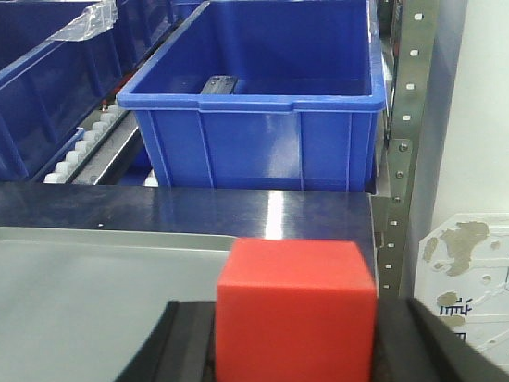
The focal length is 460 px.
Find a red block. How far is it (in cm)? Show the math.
Position in the image: (296, 307)
Opposite edges: (216, 328), (372, 335)
Size in pixels = √((372 - 216)² + (335 - 328)²) = 156 px
True size ≈ 3.3 cm
Depth = focal length · true size / size in pixels = 460 · 3.3 / 156 = 9.7 cm
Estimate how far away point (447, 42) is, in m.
0.81
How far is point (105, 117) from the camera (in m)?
0.91
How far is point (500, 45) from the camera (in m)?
0.75
